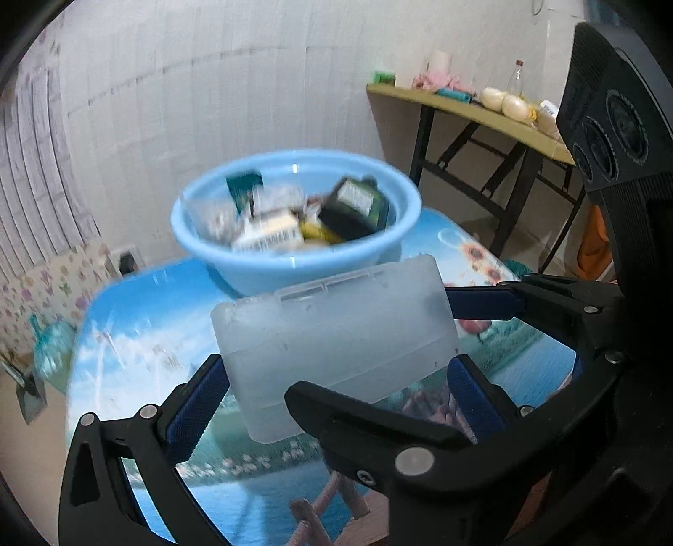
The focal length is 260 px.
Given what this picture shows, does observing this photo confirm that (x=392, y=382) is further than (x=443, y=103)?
No

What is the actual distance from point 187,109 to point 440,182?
3.307 ft

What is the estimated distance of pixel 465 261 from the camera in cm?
32.5

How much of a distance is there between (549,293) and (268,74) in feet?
2.397

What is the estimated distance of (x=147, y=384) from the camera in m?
0.178

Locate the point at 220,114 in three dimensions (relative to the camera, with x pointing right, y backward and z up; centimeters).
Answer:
(-30.5, -51.9, 43.2)

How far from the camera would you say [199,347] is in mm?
215

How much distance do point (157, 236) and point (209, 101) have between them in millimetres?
430

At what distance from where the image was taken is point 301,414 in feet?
0.233

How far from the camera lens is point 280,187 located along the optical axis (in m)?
0.239

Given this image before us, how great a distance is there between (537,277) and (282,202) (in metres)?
0.225

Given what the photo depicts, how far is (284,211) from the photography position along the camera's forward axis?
238 mm

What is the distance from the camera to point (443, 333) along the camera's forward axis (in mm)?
123

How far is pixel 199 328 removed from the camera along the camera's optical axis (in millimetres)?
231

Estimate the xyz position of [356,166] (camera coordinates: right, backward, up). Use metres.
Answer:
(0.024, -0.323, 0.153)

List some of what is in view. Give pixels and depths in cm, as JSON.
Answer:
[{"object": "basin", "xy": [364, 253], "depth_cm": 17.2}, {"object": "frosted box", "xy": [336, 336], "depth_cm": 10.4}]

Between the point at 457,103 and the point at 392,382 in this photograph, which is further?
the point at 457,103

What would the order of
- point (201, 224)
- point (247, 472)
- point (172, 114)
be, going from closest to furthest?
point (247, 472) < point (201, 224) < point (172, 114)
